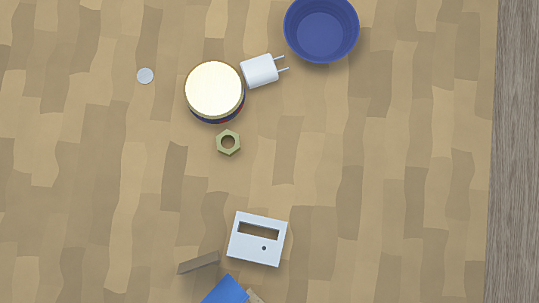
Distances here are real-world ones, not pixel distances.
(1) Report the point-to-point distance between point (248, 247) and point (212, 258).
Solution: 5 cm
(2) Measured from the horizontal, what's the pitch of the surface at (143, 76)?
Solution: 0°
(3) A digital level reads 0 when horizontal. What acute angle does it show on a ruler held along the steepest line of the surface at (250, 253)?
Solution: 0°
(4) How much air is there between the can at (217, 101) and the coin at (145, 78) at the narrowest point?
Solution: 5 cm
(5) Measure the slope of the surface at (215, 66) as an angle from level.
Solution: 1°
